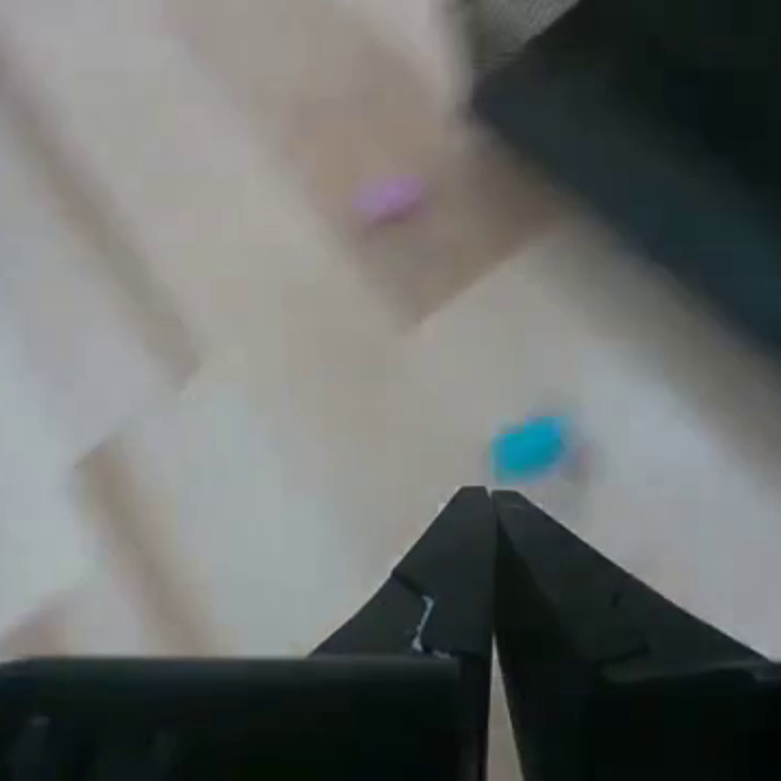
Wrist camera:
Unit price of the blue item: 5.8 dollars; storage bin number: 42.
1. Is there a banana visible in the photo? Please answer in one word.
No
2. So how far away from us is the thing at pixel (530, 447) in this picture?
6.0 inches.
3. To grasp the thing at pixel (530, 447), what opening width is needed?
0.7 inches.
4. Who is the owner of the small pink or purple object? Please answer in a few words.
Cannot tell from the photo
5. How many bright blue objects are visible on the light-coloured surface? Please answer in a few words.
One blue object
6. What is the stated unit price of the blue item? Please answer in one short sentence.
The stated unit price of the blue item is 5.8 dollars.
